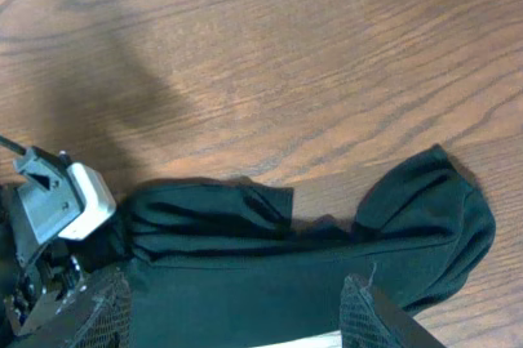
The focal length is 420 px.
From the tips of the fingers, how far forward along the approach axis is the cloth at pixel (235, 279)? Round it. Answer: Approx. 9 inches.
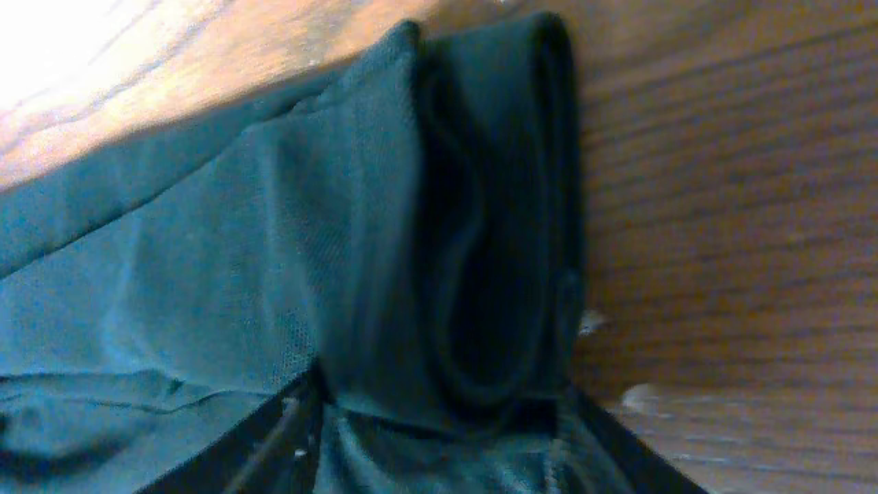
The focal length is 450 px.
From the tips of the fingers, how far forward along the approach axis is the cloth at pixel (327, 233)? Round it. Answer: Approx. 1 inch.
